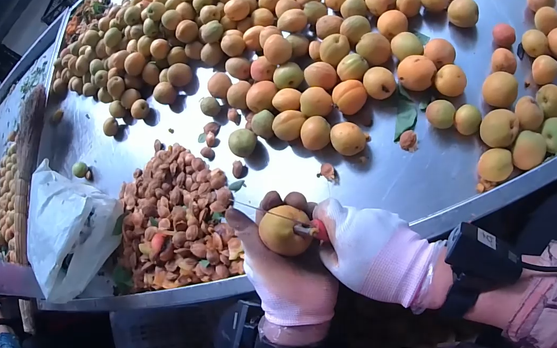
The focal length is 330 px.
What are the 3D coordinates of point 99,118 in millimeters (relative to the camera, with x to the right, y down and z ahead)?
(-469, -126, 748)

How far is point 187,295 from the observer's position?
448 mm

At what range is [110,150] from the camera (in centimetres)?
69.7

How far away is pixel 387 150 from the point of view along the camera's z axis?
44.4cm

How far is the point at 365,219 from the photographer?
0.282m

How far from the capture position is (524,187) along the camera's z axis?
30.0 centimetres

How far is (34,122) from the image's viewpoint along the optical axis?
2.414ft

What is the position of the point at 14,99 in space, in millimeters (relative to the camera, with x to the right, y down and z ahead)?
(-1275, -283, 1145)

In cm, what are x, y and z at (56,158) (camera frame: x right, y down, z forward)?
(-64.8, -2.0, 78.9)

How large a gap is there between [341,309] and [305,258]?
247mm

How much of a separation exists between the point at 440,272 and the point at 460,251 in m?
0.039

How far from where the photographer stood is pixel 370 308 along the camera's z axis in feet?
1.609

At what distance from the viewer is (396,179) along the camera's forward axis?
42.6cm

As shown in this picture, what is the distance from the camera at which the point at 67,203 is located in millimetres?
496

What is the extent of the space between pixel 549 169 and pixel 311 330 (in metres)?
0.327

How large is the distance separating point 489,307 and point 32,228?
2.334 ft
